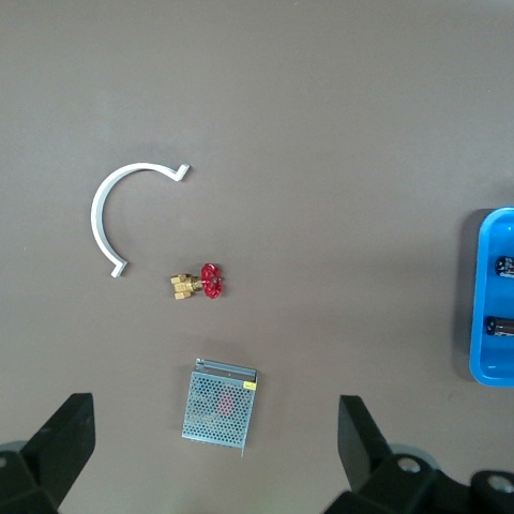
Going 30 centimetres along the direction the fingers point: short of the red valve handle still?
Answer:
yes
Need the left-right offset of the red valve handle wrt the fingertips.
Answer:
Maybe 3.5 centimetres to the left.
